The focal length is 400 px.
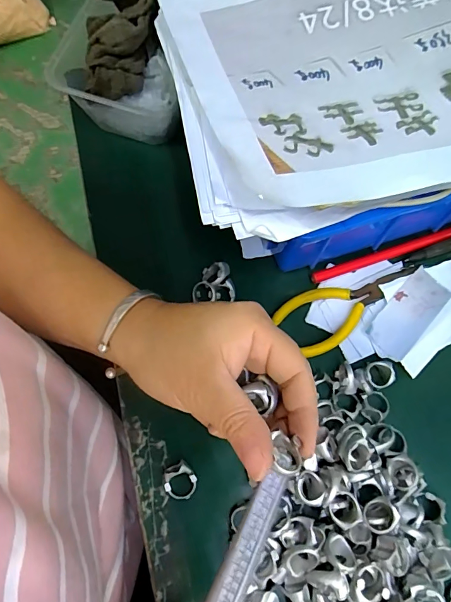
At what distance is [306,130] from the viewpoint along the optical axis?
0.233 metres

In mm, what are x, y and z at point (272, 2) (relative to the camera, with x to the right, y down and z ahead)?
(32, -202, 269)

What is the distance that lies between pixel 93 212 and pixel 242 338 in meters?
0.207

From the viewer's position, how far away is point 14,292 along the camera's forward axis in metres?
0.225

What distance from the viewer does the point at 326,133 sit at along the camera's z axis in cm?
23.5

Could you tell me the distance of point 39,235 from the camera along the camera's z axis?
0.234m

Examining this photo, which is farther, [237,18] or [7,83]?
[7,83]

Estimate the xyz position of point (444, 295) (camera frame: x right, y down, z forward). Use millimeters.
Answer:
(171, -4, 310)

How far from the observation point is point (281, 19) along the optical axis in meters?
0.265

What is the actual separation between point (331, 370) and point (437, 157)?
0.515ft

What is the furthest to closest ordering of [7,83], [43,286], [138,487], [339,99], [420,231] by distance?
1. [7,83]
2. [420,231]
3. [138,487]
4. [339,99]
5. [43,286]

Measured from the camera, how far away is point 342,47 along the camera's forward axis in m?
0.261

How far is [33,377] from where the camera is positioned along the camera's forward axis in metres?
0.201

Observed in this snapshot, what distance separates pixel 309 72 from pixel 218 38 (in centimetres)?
6.5

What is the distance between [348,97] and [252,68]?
6.3cm

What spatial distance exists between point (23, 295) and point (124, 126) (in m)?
0.193

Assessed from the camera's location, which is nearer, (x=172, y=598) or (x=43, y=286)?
(x=43, y=286)

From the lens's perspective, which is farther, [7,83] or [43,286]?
[7,83]

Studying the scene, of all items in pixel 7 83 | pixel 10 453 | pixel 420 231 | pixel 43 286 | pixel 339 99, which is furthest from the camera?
pixel 7 83

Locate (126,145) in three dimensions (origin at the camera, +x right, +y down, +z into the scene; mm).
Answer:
(-89, -139, 357)

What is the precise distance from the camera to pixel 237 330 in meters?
0.201

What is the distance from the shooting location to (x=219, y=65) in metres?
0.252

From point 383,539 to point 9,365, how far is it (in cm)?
23.8
